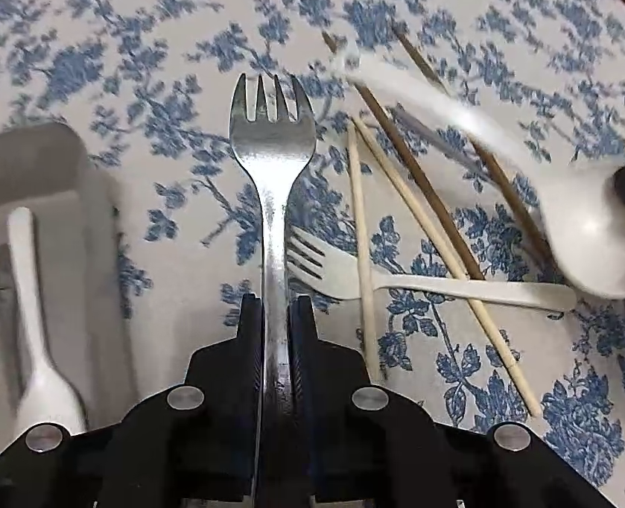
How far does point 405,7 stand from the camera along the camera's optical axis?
1.087 ft

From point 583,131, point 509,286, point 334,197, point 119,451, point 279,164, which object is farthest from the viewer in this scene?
point 583,131

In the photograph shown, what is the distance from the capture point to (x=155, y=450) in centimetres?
6.7

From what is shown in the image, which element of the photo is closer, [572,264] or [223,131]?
[572,264]

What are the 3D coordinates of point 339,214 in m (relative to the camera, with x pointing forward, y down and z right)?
(0.232, -0.020, 0.014)

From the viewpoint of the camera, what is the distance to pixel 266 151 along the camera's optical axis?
15.4 cm

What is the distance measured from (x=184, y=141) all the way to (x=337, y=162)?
8.8 cm

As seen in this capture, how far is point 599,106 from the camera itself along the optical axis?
0.292 m

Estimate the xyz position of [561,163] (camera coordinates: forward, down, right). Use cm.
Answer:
(26.1, -5.3, 16.2)

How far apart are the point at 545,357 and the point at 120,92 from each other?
293 millimetres

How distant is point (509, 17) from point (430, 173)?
0.215m

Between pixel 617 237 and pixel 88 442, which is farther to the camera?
pixel 617 237

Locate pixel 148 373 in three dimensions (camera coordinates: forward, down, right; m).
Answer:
(0.187, 0.054, -0.070)

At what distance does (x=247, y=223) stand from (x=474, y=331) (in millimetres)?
123

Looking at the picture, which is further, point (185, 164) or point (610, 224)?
point (185, 164)

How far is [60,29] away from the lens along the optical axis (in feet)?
0.988

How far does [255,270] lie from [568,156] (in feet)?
0.700

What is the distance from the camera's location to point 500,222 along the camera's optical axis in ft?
0.774

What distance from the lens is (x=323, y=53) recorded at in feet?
0.963

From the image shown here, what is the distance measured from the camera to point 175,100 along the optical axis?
0.264m

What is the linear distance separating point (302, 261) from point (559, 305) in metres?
0.136

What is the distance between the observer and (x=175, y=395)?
81mm

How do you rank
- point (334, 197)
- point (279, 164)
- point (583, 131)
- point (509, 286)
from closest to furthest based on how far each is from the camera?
1. point (279, 164)
2. point (509, 286)
3. point (334, 197)
4. point (583, 131)
